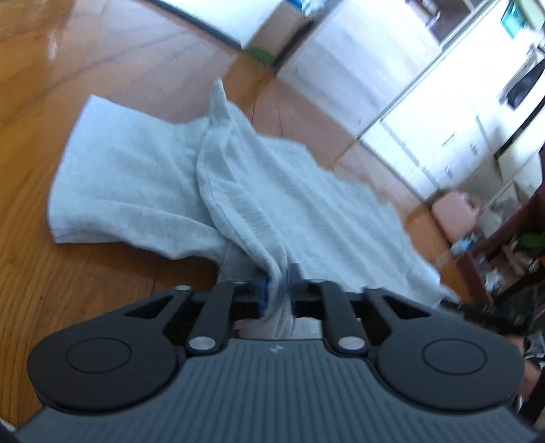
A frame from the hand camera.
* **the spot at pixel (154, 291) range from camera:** 0.140 m
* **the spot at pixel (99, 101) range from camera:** 0.193 m
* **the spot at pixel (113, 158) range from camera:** 0.168 m
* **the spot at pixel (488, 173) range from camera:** 1.055 m
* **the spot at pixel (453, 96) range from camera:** 0.825 m
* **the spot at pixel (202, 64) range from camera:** 0.404 m
